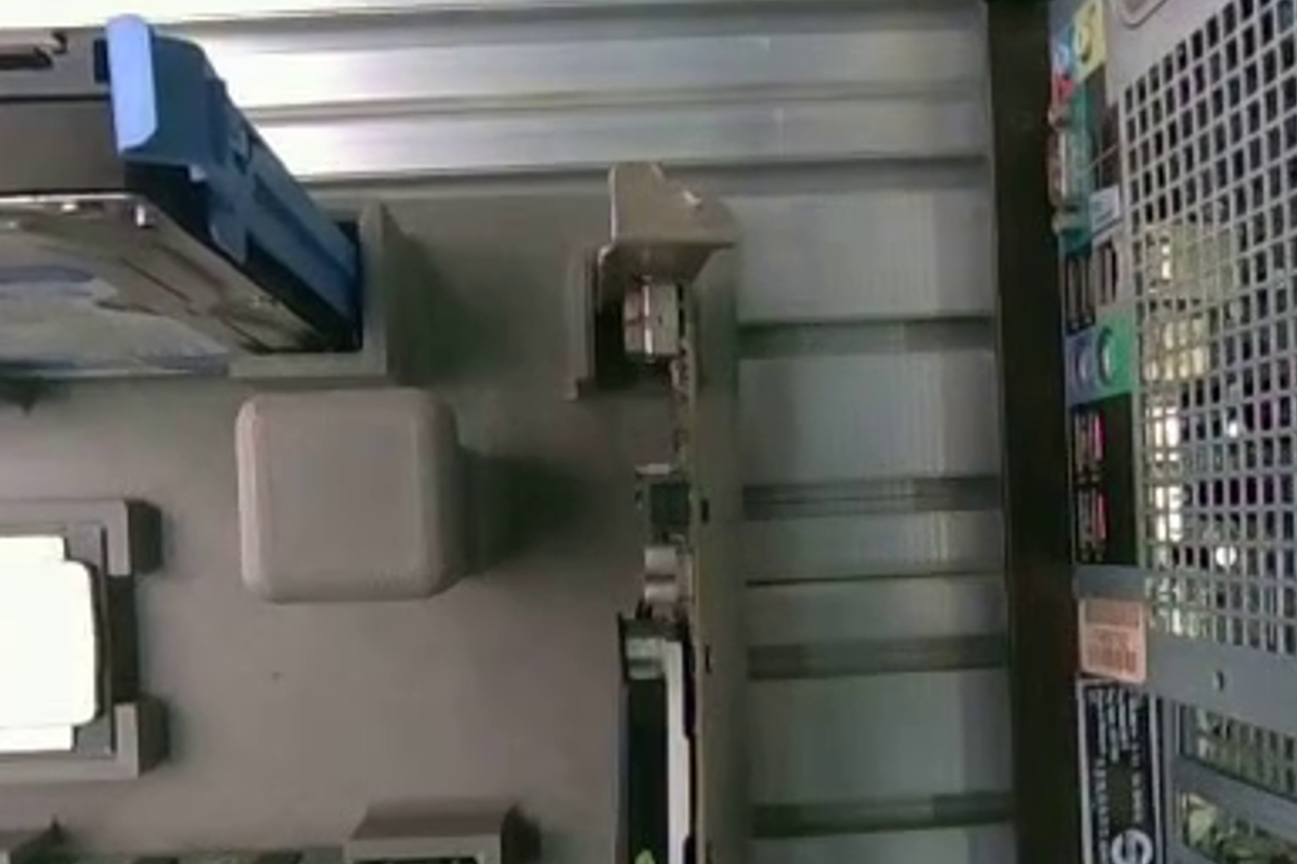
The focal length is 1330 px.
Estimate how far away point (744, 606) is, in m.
0.33
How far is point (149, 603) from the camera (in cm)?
31.8
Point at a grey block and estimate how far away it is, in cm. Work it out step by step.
Position in the image: (351, 505)
Endpoints: (241, 499), (459, 492)
Apparent size = √((459 - 241)² + (499 - 492)²) = 218 px
True size ≈ 3.0 cm
Depth = focal length × true size / apparent size = 1330 × 3.0 / 218 = 18.3 cm
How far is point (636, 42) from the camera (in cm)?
32.4
